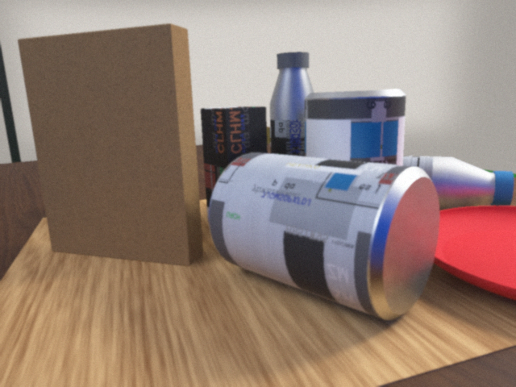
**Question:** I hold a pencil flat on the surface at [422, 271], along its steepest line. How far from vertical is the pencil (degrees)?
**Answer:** About 0 deg

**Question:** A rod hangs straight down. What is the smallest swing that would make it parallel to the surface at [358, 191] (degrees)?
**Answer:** About 49 deg

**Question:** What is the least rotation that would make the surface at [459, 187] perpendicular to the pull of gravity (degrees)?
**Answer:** About 81 deg

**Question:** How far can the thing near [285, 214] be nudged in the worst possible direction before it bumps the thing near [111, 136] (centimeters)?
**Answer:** About 2.5cm

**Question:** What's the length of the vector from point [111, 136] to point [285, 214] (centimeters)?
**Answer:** About 13.5cm

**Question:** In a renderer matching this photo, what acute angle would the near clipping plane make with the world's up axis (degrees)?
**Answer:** About 13 deg

